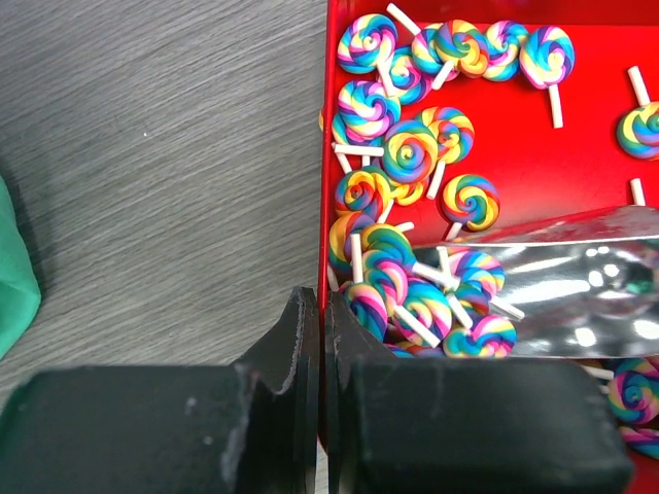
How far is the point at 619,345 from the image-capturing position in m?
0.148

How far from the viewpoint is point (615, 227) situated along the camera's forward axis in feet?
0.506

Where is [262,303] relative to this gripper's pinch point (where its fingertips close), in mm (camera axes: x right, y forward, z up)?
(-30, 45, -8)

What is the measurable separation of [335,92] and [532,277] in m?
0.112

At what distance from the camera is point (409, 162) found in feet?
0.546

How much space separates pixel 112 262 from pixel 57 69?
10.6 cm

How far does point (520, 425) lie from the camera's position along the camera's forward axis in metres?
0.032

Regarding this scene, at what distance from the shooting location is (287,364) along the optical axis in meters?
0.080

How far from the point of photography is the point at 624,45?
17.9 cm

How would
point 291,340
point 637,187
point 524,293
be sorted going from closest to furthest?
1. point 291,340
2. point 524,293
3. point 637,187

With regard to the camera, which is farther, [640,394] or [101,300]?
[101,300]

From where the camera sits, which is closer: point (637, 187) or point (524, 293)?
point (524, 293)

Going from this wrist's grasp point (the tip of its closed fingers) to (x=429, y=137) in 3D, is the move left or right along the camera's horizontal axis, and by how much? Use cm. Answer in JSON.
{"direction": "right", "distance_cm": 4.4}

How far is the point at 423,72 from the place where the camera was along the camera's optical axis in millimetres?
175

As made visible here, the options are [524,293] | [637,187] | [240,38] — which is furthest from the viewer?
[240,38]

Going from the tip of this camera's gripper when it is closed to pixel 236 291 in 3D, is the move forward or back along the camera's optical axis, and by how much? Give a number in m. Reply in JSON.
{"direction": "forward", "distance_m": 0.047}

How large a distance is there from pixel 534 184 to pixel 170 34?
0.627 feet

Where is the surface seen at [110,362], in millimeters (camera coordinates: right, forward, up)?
(-109, 199, -57)

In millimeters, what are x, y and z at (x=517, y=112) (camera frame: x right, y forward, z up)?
(83, 179, 61)

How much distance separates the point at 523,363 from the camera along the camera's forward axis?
36 millimetres

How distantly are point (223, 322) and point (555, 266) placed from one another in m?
0.146

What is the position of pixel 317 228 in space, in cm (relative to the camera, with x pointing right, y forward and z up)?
(-0.6, 19.4, 1.0)

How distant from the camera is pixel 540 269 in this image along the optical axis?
0.494 feet

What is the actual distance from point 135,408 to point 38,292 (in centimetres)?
19.9

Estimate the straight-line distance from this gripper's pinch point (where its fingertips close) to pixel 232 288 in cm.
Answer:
6.4

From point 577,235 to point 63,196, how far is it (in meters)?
0.237
